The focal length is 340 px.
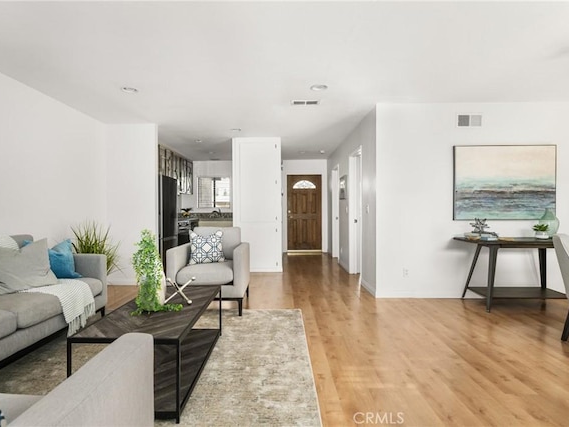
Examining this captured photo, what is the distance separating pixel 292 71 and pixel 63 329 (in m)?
3.06

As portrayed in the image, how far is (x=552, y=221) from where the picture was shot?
415 cm

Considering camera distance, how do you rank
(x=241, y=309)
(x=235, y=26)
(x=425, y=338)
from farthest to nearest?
(x=241, y=309)
(x=425, y=338)
(x=235, y=26)

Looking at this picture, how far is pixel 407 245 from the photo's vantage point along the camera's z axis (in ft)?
14.7

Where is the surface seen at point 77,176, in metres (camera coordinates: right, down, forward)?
(-2.78, -0.50, 4.49)

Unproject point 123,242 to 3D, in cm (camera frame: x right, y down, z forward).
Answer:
(-251, 45, 523)

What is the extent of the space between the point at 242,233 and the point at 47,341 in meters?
3.84

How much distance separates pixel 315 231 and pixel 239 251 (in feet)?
18.0

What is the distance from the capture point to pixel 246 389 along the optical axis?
7.01 feet

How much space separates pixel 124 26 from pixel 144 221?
332 centimetres

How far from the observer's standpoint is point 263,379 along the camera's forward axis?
2.27 m

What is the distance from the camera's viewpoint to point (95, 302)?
318 centimetres

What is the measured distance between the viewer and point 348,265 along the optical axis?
6.26 meters

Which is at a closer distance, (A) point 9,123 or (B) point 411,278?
(A) point 9,123

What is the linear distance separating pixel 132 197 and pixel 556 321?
557 cm

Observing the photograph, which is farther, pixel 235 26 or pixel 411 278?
pixel 411 278

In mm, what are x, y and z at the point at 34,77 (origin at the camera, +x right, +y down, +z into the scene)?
(-2490, -1354, 3315)

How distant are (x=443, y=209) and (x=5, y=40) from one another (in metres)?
4.81

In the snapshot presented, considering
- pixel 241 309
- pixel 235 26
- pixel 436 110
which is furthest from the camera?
pixel 436 110

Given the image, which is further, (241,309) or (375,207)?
(375,207)

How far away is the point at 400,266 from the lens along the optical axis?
176 inches

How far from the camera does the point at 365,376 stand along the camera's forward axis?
2.36 meters

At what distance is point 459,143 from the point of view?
176 inches
